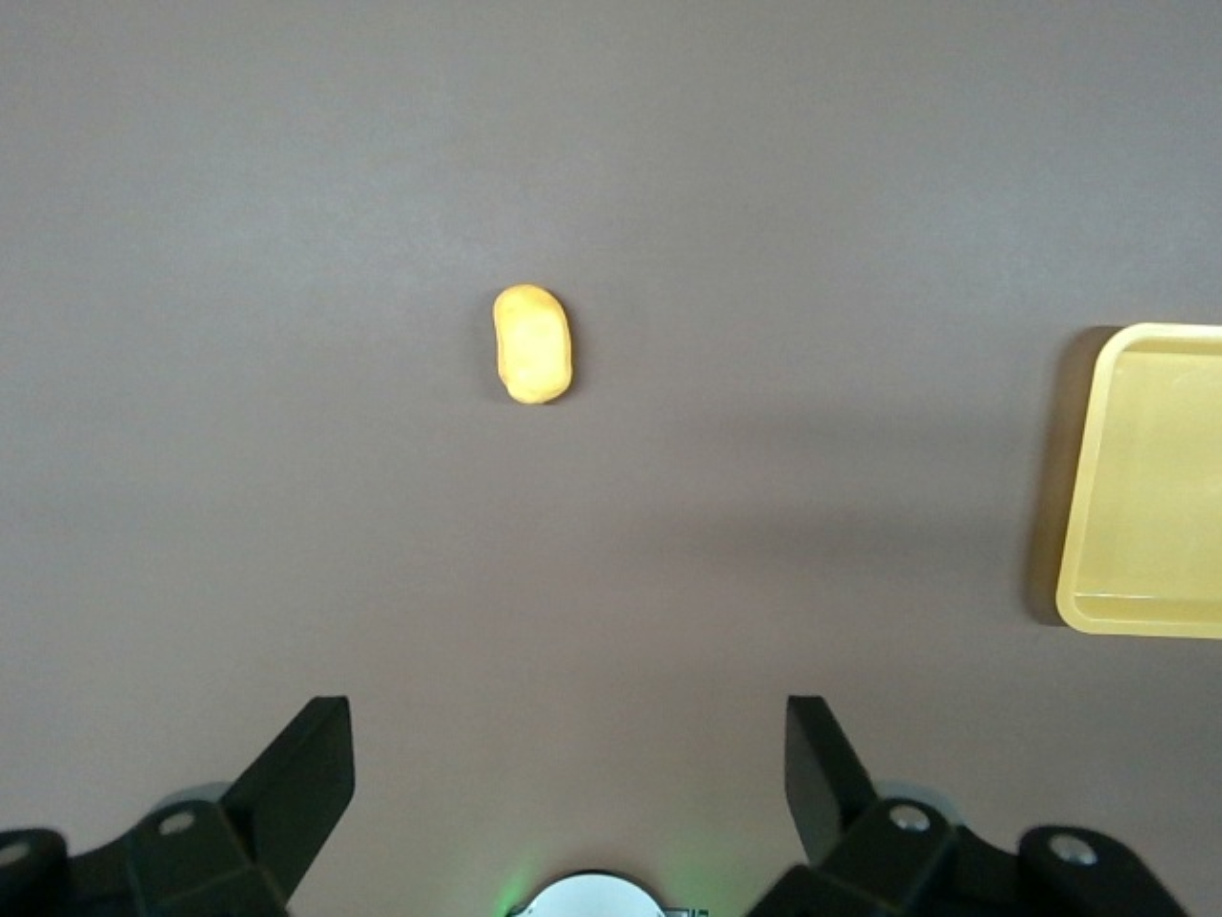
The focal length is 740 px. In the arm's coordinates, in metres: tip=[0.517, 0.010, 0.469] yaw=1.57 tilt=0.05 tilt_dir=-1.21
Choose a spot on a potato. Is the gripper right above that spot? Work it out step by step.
Potato: at (531, 342)
Going straight down, the gripper lands at: (633, 481)
Error right in the image ≈ -0.072 m
Error up in the image ≈ 0.113 m
Image right, in the arm's axes = (cos(yaw), sin(yaw)) = (cos(1.57), sin(1.57)) = (0.001, 1.000)
Image up, in the arm's axes = (-sin(yaw), cos(yaw)) = (-1.000, 0.001)
Move = error right × image right + error up × image up = -0.072 × (0.001, 1.000) + 0.113 × (-1.000, 0.001) = (-0.113, -0.072) m
Target = tip + move = (0.517, 0.010) + (-0.113, -0.072) = (0.404, -0.062) m
Length of the move = √((-0.113)² + (-0.072)²) = 0.134 m
Lined up (within 0.02 m)? 0.134 ≥ 0.02, so no
